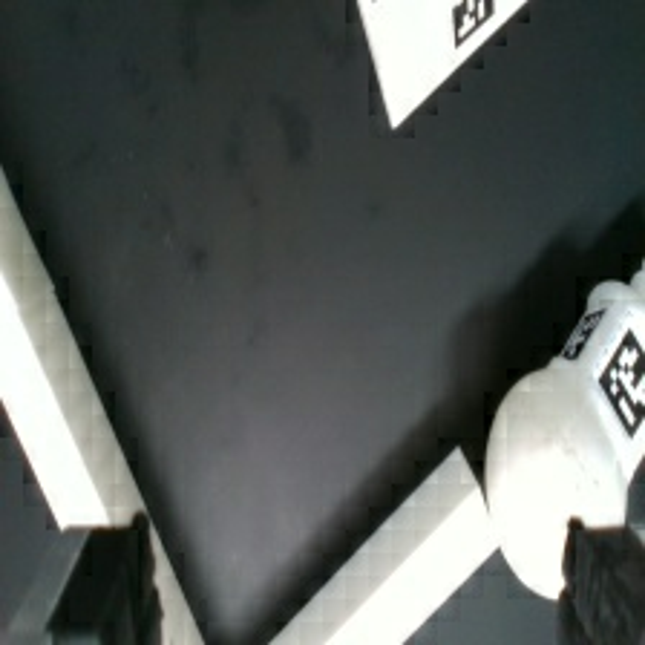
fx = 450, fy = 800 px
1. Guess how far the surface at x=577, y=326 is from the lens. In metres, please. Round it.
Depth: 0.23 metres.
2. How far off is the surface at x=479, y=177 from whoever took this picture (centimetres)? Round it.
It's about 23 centimetres away.
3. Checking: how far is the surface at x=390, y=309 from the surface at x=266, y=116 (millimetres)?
Around 84 millimetres, point to point.
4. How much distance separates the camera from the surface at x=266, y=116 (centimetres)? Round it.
Estimated at 22 centimetres.
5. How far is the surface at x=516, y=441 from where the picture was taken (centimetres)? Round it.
The depth is 21 centimetres.
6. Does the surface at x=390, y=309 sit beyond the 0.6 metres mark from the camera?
No.
